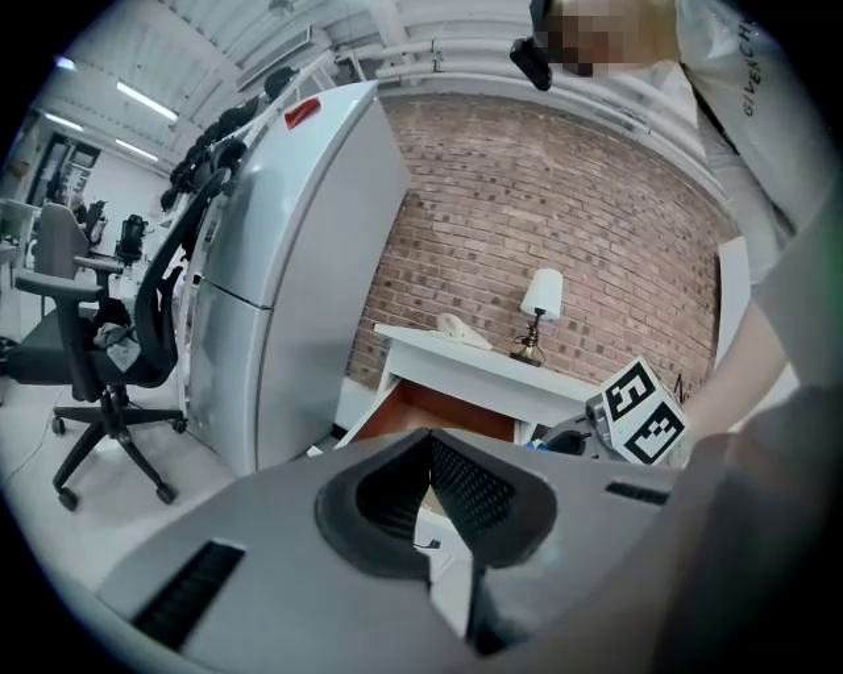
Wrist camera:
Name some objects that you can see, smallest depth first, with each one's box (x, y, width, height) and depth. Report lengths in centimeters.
- white desk with drawer: [337, 325, 261, 121]; 38.6 cm
- white table lamp: [510, 269, 54, 97]; 67.6 cm

